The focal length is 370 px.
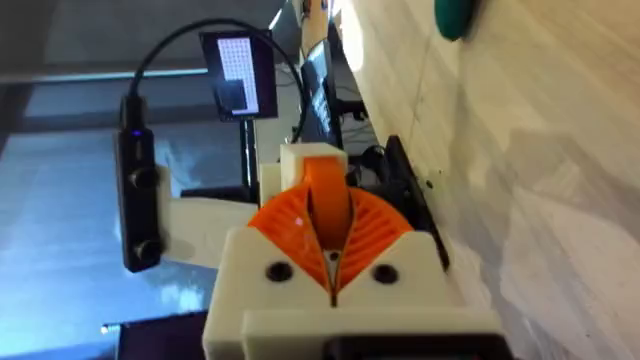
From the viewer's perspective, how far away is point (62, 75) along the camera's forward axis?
278.9cm

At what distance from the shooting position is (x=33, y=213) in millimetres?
2366

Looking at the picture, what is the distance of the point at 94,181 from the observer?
2.530 m

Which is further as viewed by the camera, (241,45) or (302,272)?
(241,45)

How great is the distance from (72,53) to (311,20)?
7.241 ft

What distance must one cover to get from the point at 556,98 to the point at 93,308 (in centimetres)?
260.8

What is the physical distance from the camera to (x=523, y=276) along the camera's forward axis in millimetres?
282

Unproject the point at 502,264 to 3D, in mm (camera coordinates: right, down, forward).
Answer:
(149, 75, 307)

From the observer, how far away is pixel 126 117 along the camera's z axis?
311mm

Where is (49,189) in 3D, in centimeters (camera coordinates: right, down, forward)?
(-184.9, 9.9, 245.6)

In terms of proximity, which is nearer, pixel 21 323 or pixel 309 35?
pixel 309 35

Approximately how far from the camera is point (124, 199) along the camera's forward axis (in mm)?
306

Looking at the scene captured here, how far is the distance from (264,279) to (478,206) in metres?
0.258

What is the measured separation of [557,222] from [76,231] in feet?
9.064

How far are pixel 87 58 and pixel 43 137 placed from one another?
0.687m

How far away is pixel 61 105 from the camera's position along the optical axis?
2.735 meters

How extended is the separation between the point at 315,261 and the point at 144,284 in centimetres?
250.2

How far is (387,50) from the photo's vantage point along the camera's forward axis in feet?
1.714

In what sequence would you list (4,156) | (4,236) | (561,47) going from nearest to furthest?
(561,47) < (4,236) < (4,156)

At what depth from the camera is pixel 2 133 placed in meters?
2.586

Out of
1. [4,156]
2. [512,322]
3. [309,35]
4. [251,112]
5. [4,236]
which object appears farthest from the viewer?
[4,156]

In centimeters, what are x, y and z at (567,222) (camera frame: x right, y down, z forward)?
(15.6, 3.1, 23.5)

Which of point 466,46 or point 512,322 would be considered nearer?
point 512,322
